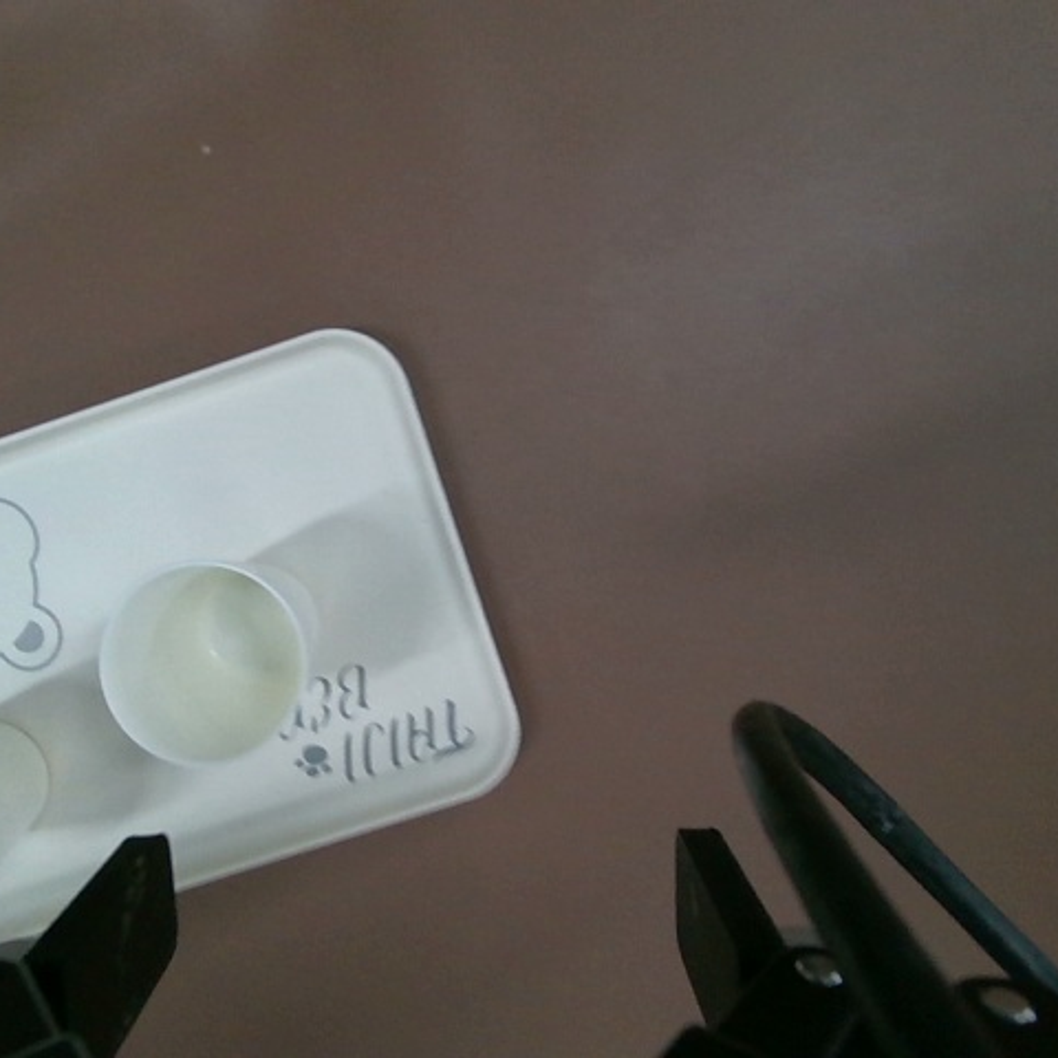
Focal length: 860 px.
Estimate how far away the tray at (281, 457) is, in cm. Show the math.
Real span ≈ 22.3 cm
Edges: (61, 419), (213, 877)
Span in the image = √((213 - 61)² + (877 - 419)²) = 483 px
Depth = focal length × real span / span in the image = 860 × 22.3 / 483 = 39.7 cm
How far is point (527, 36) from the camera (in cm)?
37.5
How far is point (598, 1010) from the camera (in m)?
0.408
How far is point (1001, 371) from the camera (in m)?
0.387
